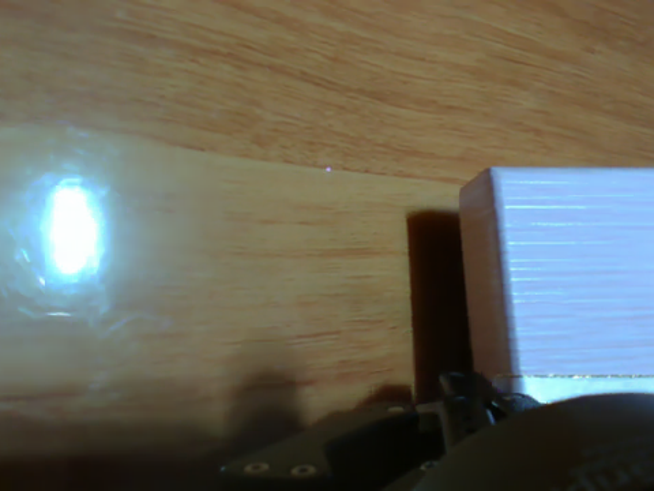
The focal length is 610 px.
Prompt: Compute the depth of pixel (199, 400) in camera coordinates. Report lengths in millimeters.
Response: 198 millimeters.

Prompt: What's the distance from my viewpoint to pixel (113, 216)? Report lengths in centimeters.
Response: 19.4 centimeters.

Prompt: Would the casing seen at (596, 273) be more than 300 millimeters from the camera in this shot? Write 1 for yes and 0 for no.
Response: 0

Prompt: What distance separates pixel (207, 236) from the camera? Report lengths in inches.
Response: 8.1 inches.

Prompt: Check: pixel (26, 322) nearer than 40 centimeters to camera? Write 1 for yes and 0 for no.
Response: 1

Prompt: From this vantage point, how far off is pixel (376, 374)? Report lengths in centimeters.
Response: 22.8 centimeters.

